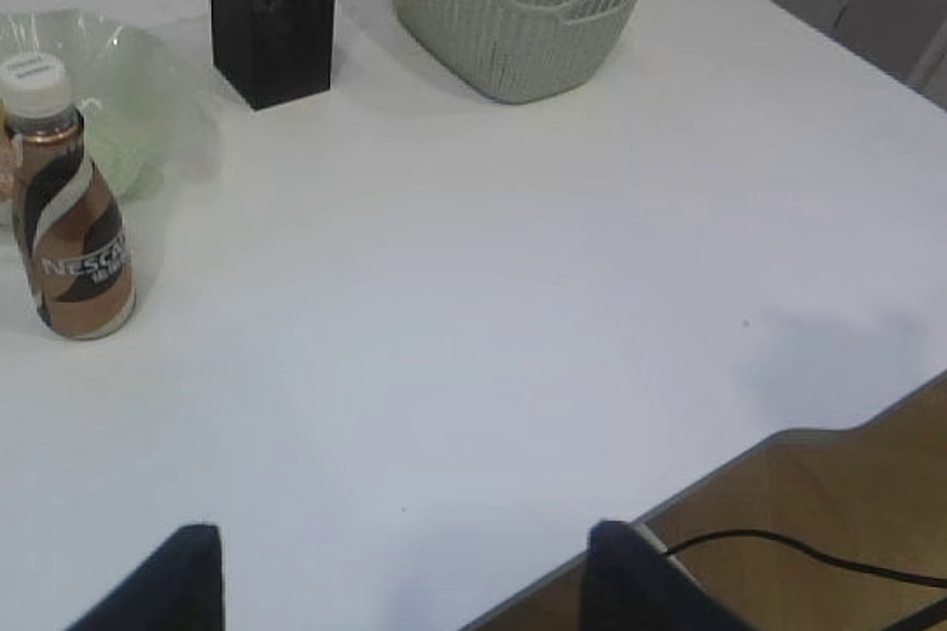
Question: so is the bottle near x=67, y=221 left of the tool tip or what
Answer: yes

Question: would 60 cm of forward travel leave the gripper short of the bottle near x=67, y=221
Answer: no

